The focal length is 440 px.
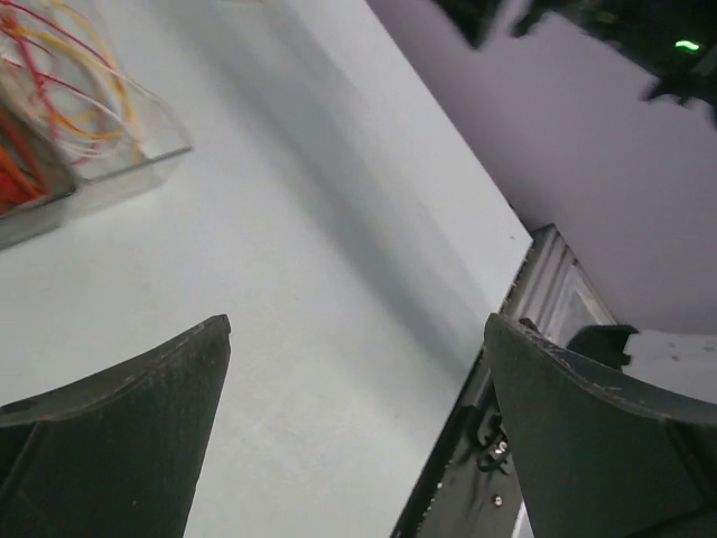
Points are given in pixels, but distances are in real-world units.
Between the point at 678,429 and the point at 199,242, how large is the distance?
34.7 cm

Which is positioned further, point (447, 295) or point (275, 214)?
point (447, 295)

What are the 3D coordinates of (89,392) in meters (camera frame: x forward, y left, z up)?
(0.083, 0.052, -0.023)

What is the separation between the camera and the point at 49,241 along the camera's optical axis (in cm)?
29.3

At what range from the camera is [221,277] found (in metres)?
0.359

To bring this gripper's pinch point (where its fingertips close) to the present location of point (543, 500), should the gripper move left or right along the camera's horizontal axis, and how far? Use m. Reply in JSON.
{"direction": "right", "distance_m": 0.045}

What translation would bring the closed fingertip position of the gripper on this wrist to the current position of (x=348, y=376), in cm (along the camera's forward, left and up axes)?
(25.8, 1.1, -7.9)

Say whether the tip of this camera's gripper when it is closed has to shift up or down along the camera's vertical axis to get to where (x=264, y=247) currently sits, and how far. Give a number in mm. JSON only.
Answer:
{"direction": "up", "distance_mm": 40}

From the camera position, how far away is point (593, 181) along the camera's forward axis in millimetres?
650

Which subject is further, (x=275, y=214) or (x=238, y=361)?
(x=275, y=214)

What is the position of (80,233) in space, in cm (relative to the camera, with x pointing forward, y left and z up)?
(30.5, 19.8, 2.7)

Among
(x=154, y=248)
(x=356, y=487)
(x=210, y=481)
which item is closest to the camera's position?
(x=210, y=481)

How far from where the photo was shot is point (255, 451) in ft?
1.108

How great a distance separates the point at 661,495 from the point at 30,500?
92 millimetres

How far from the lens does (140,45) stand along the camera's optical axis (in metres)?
0.371

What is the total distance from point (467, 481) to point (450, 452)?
1.40 inches

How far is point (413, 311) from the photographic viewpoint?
48.2 centimetres

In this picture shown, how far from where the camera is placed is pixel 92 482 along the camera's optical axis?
2.92 inches

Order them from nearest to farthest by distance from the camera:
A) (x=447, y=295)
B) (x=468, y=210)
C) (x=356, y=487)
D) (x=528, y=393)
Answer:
(x=528, y=393) → (x=356, y=487) → (x=447, y=295) → (x=468, y=210)

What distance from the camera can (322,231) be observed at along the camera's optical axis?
435mm

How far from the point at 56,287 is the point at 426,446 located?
1.152ft

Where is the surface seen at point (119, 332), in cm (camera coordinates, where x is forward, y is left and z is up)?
(30.3, 16.9, -4.2)

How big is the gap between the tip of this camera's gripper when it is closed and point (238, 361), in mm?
227

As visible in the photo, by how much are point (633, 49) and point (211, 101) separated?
0.341m

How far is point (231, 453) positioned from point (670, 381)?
0.372 meters

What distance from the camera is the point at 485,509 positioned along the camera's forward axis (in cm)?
46.0

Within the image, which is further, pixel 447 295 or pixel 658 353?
pixel 447 295
